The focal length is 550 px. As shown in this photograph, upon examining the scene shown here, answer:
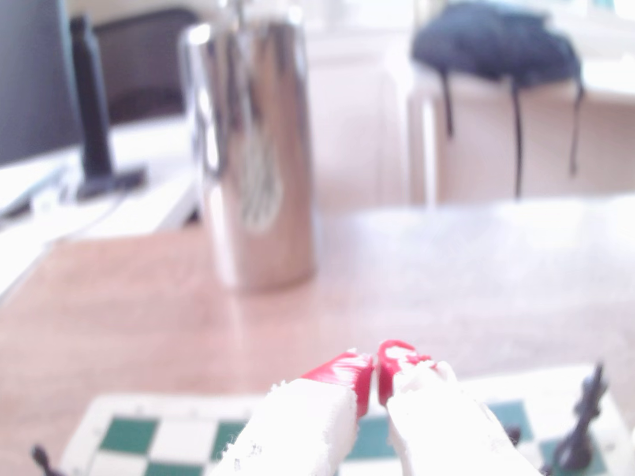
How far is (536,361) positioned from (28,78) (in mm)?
597

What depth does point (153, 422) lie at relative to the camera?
29.5 cm

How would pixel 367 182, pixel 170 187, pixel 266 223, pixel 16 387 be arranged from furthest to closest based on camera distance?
pixel 367 182, pixel 170 187, pixel 266 223, pixel 16 387

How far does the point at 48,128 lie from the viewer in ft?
1.848

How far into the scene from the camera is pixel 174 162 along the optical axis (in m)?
0.783

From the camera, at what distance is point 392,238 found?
1.605ft

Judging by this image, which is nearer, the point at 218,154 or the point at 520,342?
the point at 520,342

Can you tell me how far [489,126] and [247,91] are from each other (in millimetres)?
761

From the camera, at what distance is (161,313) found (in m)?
0.406

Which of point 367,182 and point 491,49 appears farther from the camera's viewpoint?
point 367,182

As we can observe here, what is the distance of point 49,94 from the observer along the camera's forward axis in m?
0.546

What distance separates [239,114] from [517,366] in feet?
0.823

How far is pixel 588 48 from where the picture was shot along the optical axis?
117.9 cm

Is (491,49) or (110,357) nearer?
(110,357)

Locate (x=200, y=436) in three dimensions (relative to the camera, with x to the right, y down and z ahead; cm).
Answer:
(-6.6, 11.2, 28.5)

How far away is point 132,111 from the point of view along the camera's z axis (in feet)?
3.993

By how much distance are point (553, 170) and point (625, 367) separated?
89.8 centimetres

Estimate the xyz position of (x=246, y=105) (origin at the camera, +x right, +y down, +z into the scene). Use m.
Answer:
(-0.049, -0.093, 0.368)

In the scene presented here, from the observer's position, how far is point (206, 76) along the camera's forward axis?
361 mm

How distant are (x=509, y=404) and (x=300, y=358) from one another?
13.6cm

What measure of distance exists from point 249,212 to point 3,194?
56.3cm

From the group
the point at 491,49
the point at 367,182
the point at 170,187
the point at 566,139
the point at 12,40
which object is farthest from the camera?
the point at 367,182

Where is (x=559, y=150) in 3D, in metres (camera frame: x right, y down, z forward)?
(0.527, -0.195, 1.078)
